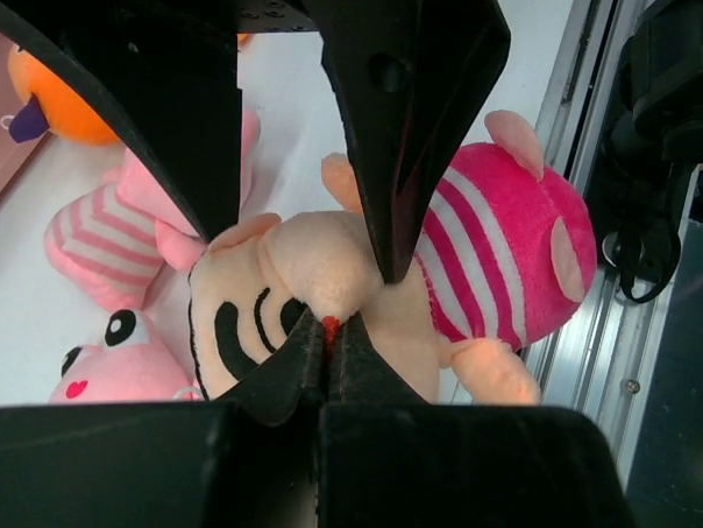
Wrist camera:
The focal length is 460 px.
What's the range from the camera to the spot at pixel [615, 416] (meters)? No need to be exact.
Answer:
roughly 0.33 meters
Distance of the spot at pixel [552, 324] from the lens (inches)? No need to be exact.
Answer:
roughly 7 inches
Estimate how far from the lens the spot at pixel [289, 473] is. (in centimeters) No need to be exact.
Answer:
roughly 5 centimeters
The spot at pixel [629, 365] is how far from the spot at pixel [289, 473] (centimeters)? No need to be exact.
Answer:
roughly 35 centimeters
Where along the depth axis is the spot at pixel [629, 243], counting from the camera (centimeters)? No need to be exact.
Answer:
roughly 34 centimeters
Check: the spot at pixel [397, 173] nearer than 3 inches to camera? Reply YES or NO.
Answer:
NO
